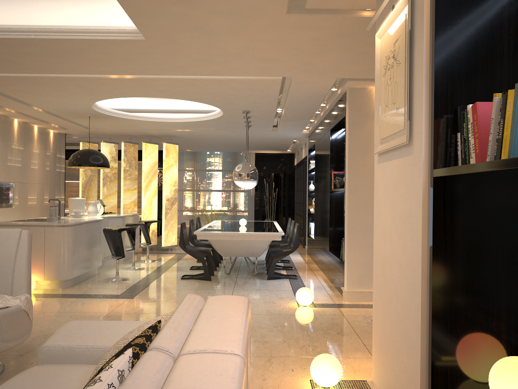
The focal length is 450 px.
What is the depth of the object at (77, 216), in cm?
740.0
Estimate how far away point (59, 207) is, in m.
6.521
